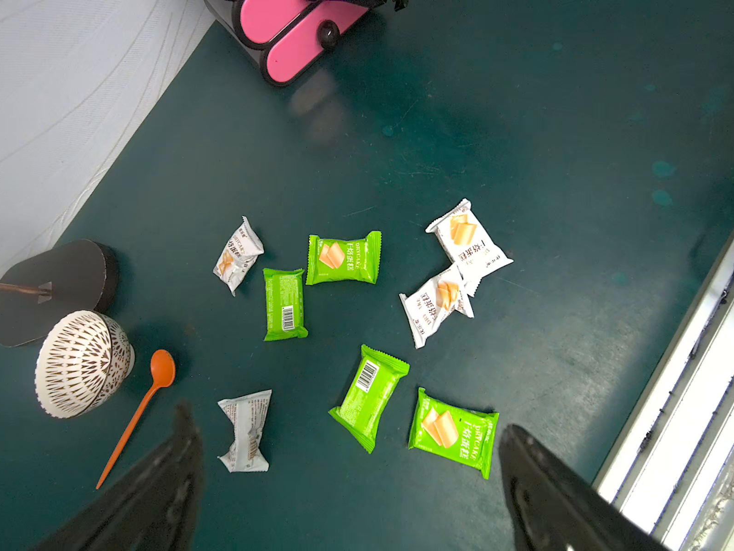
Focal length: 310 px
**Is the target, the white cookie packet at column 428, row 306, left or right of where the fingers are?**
right

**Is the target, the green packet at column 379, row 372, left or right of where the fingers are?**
right

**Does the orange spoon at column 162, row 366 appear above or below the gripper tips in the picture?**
above

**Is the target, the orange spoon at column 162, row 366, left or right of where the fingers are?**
left

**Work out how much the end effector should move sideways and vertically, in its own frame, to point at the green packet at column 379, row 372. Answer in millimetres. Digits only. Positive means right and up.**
(27, -137)

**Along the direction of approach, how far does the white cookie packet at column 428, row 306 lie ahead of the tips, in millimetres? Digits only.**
197

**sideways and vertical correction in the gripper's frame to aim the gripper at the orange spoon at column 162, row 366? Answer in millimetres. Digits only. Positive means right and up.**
(-227, -180)

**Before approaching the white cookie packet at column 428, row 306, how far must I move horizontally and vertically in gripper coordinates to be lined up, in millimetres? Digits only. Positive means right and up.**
(77, -85)

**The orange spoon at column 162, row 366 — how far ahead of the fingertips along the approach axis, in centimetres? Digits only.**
21.8

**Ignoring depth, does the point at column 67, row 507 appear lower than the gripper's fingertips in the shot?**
yes

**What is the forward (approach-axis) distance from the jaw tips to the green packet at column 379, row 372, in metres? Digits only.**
0.166

